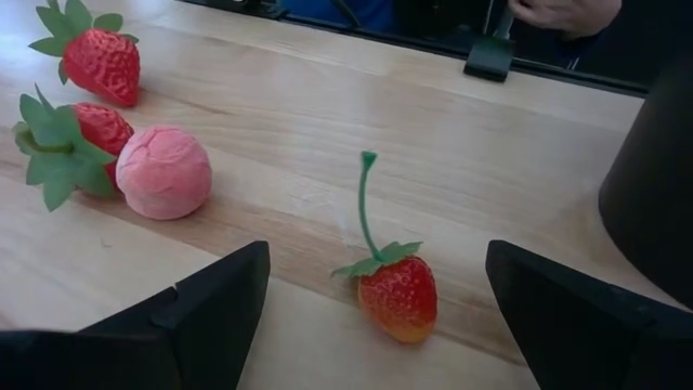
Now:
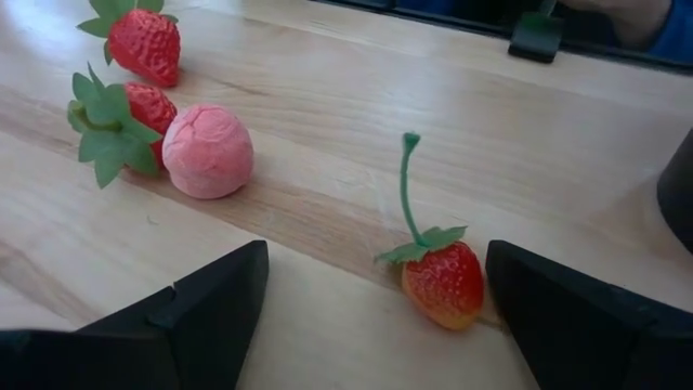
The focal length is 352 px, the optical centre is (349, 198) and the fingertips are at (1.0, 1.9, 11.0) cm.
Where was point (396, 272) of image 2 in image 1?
[353, 287]
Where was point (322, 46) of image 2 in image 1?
[286, 65]
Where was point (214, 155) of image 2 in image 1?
[170, 176]
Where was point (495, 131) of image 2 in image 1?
[451, 147]
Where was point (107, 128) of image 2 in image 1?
[57, 150]
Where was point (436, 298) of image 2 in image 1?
[390, 312]
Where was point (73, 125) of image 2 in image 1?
[20, 147]
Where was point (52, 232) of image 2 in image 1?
out of view
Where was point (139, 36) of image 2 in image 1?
[95, 56]
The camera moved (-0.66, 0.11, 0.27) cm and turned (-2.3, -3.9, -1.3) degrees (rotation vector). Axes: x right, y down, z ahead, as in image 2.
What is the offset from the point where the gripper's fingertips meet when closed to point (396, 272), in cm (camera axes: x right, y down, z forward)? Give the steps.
Match in image 1: (353, 287)
Lens distortion: small
Corrected for the turn = (353, 287) rotated by (2.3, 3.9, 1.3) degrees = (375, 273)
Parallax in x = 375 − 396 = -21 px
Pixels from centre = 375 − 349 = 26 px
Depth = (focal length × move right − pixels from centre × move ahead) ÷ parallax = (352 × (-0.66) − 26 × 0.27) ÷ (-21) = (-232.32 − 7.02) ÷ (-21) = -239.34 ÷ (-21) = 11.4 cm
Right of the camera = (x − centre x) × depth ÷ focal length = (396 − 349) × 11.4 ÷ 352 = 1.5 cm
Down from the camera = (y − centre y) × depth ÷ focal length = (272 − 198) × 11.4 ÷ 352 = 2.4 cm
From the fingertips = (right, down, depth) − fingertips = (1.5, 2.4, 11.4) − (1.0, 1.9, 11.0) = (0.5, 0.5, 0.4) cm
Between the fingers? yes
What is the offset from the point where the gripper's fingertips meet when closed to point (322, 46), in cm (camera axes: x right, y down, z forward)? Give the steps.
Match in image 1: (286, 65)
Lens distortion: small
Corrected for the turn = (286, 65) rotated by (2.3, 3.9, 1.3) degrees = (313, 49)
Parallax in x = 313 − 322 = -9 px, too small to triangulate
Depth by eye ≈ 21.6 cm
Right of the camera = (x − centre x) × depth ÷ focal length = (322 − 349) × 21.6 ÷ 352 = -1.7 cm
Down from the camera = (y − centre y) × depth ÷ focal length = (46 − 198) × 21.6 ÷ 352 = -9.3 cm
From the fingertips = (right, down, depth) − fingertips = (-1.7, -9.3, 21.6) − (1.0, 1.9, 11.0) = (-2.7, -11.2, 10.6) cm
Between the fingers? no
